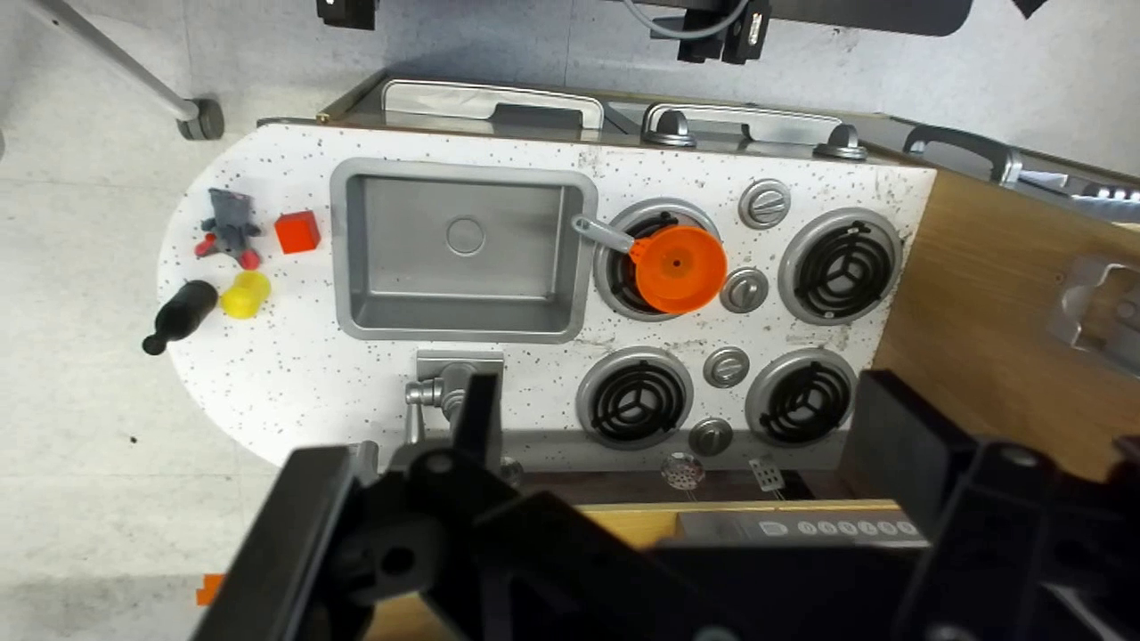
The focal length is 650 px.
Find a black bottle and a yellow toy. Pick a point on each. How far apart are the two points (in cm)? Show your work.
Black bottle: at (182, 315), depth ≈ 58.0 cm
Yellow toy: at (246, 295), depth ≈ 60.7 cm
Gap across the image ≈ 4.7 cm
Depth gap = 60.7 − 58.0 = 2.7 cm
Distance = √(gap across the image² + depth gap²) = √(4.7² + 2.7²) = 5.4 cm
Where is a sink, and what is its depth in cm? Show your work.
Pixel: (463, 334)
Edges: (334, 248), (589, 257)
Size in the image = √((589 − 334)² + (257 − 248)²) = 255 px
True size ≈ 24.6 cm
Distance = focal length × true size / size in the image = 650 × 24.6 / 255 = 62.7 cm
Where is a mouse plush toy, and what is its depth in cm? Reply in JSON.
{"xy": [231, 221], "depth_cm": 57.4}
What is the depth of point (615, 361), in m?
0.709
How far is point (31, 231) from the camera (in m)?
1.094
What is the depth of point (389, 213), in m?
0.684
